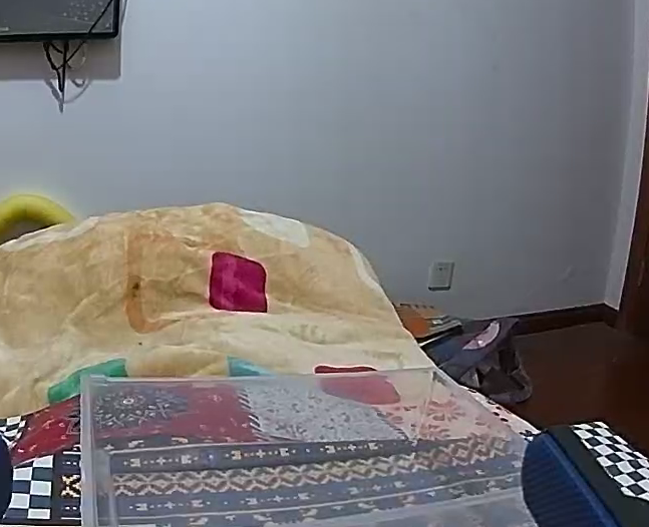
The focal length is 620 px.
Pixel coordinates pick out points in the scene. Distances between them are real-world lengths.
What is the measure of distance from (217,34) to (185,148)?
32.2 cm

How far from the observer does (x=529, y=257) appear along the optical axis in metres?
2.178

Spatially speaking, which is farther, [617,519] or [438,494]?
[438,494]

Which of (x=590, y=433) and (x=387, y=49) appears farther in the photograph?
(x=387, y=49)

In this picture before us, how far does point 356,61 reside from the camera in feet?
5.628

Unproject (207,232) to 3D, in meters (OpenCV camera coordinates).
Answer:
(-0.171, -0.045, 0.889)

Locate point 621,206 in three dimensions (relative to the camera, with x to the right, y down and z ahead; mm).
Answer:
(1209, -224, 2292)

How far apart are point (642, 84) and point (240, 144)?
63.08 inches

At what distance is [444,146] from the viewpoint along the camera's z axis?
1907 mm

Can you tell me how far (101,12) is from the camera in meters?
1.350

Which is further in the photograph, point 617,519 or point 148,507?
point 148,507

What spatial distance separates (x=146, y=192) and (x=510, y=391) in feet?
3.812

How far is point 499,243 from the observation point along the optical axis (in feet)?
6.901

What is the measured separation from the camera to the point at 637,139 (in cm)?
218.7

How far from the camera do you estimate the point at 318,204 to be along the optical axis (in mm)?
1805

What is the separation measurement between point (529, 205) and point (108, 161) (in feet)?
4.647

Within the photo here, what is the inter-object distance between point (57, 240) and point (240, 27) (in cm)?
96.9

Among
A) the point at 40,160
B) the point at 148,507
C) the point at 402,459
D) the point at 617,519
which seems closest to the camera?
the point at 617,519

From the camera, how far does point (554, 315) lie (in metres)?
2.306

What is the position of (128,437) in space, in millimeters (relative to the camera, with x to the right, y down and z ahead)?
(-128, 116, 382)

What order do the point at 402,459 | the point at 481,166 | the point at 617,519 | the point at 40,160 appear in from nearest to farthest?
the point at 617,519 < the point at 402,459 < the point at 40,160 < the point at 481,166

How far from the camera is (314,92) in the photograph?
169.5 centimetres

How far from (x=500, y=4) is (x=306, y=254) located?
1.362m
